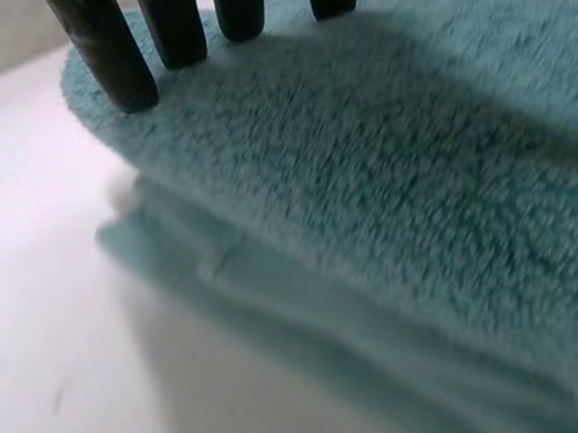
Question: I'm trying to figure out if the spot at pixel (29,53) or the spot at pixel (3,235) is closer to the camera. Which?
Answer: The closer one is the spot at pixel (3,235).

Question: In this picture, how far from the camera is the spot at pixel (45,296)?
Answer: Roughly 29.8 centimetres.

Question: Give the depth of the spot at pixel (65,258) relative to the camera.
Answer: 31.7 centimetres or so.

